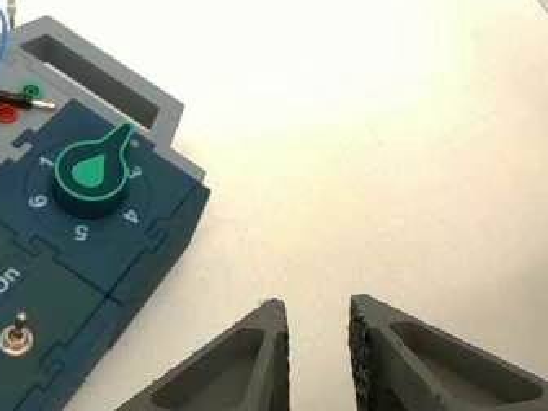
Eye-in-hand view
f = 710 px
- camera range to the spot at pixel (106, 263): 41.1 centimetres
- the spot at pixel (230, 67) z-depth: 63.9 centimetres
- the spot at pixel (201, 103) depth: 60.6 centimetres
